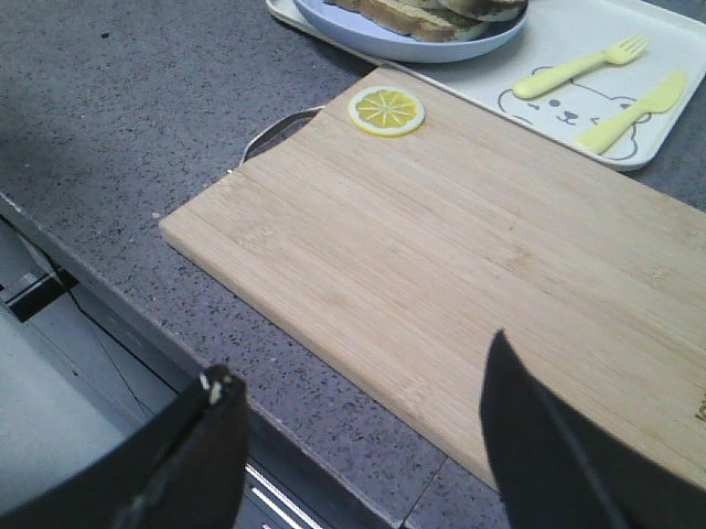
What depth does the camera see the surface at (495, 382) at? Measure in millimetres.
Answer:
103 millimetres
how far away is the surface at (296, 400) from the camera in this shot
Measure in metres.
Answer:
0.286 metres
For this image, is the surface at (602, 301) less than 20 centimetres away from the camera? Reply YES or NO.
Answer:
NO
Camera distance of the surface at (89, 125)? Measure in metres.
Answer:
0.416 metres
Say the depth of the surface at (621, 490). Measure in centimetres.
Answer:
6.7 centimetres
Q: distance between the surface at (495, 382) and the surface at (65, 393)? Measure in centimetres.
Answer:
132.1 centimetres
